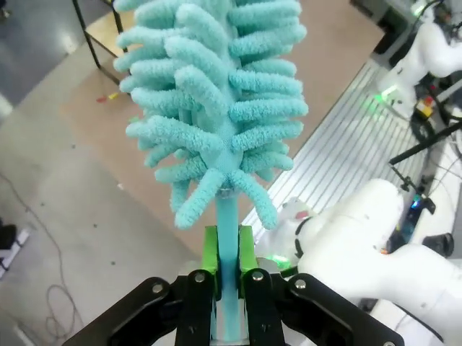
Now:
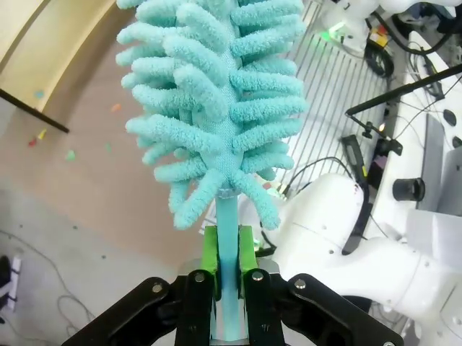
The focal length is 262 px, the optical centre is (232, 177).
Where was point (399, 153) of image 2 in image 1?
[432, 212]
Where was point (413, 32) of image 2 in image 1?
[455, 109]
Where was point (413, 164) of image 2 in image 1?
[444, 223]
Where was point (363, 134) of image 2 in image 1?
[401, 185]
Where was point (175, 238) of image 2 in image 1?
[209, 224]
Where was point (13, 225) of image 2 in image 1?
[34, 201]
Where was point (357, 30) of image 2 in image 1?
[407, 96]
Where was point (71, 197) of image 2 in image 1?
[122, 155]
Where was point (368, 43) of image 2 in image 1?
[415, 112]
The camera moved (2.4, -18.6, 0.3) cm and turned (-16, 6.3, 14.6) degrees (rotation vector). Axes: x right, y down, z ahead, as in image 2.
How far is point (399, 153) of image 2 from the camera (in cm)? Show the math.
In image 1: (432, 212)
Lens distortion: too large to triangulate
Depth by eye: about 81.1 cm
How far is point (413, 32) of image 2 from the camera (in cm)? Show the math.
In image 1: (455, 109)
Lens distortion: too large to triangulate
Depth by eye: about 89.3 cm
